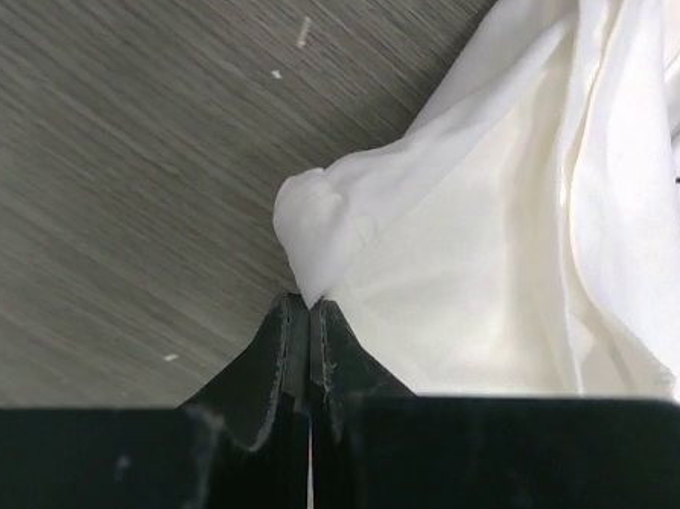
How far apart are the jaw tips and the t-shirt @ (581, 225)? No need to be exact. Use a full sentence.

The distance from the fingertips to the t-shirt is 107 mm.

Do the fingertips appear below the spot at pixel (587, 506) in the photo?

No.

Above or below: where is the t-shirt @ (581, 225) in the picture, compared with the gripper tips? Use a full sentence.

In the picture, the t-shirt @ (581, 225) is above the gripper tips.

